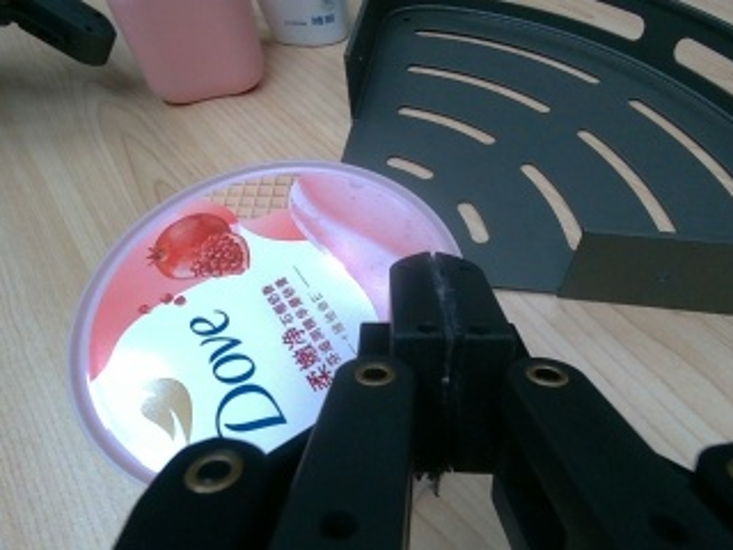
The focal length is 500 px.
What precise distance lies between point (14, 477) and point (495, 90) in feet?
0.917

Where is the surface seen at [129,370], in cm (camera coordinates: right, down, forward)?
(-5.3, 2.1, 11.3)

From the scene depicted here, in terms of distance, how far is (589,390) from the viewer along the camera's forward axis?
69mm

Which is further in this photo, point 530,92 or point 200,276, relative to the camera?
point 530,92

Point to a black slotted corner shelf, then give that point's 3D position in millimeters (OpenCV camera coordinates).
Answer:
(608,150), at (120, -62, 242)

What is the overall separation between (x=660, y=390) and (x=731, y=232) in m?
0.087

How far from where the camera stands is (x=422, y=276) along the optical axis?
9.7 centimetres

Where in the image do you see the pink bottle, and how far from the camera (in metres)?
(200, 44), 0.263 metres

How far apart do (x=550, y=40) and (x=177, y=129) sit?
228mm

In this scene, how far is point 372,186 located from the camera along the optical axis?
140mm

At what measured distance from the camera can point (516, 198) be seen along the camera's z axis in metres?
0.227

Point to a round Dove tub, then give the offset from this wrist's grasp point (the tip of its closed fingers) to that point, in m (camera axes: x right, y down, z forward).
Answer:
[230, 344], offset (-0.043, 0.009, 0.002)

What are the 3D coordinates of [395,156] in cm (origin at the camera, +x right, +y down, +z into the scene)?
(1.5, -5.9, 25.0)

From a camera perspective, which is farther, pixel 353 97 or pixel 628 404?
pixel 353 97

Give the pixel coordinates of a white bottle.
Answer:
(310, 17)

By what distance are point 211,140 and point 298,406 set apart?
0.674ft

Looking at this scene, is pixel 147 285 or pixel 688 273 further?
pixel 688 273

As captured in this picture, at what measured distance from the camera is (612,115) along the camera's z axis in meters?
0.256

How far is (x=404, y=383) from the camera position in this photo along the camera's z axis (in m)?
0.071

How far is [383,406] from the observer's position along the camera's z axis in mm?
66

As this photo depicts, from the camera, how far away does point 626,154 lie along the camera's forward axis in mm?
239
